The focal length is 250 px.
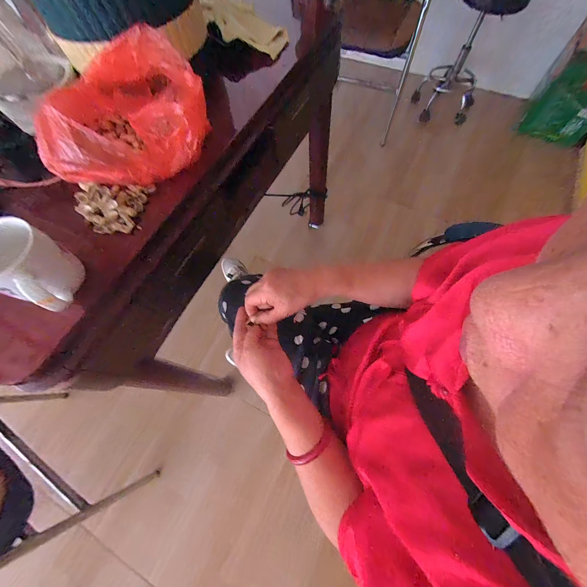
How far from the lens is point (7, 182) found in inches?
15.43

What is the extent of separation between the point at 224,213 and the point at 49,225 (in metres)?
0.317

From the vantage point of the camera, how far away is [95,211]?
1.186 feet

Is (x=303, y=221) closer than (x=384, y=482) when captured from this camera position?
No

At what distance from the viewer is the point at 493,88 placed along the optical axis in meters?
1.562

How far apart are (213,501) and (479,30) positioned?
7.641 ft

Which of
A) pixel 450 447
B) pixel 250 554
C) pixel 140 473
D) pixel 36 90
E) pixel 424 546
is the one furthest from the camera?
pixel 140 473

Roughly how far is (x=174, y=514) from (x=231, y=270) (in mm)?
856

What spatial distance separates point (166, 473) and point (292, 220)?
1145 mm

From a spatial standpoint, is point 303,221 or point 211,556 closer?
point 211,556

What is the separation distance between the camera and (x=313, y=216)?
1228 mm

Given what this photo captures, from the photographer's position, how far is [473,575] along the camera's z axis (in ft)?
0.520

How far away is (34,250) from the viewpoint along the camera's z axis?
0.276m

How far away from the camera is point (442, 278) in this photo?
30.0 cm

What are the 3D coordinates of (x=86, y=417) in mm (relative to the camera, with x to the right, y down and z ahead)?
(-737, 442, 901)

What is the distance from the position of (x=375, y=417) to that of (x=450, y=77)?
1.983 metres

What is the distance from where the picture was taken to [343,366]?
0.403m

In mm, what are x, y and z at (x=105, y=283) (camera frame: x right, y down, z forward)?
(-310, -16, 415)

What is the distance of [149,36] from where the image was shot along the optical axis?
336mm

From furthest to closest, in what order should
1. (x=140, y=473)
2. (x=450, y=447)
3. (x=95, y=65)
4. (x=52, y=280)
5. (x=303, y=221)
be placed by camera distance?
(x=303, y=221)
(x=140, y=473)
(x=95, y=65)
(x=52, y=280)
(x=450, y=447)

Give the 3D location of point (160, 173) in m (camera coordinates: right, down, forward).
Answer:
(-0.198, -0.179, 0.375)

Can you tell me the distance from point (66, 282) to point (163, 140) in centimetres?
23.2

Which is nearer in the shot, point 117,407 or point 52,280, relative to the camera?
point 52,280
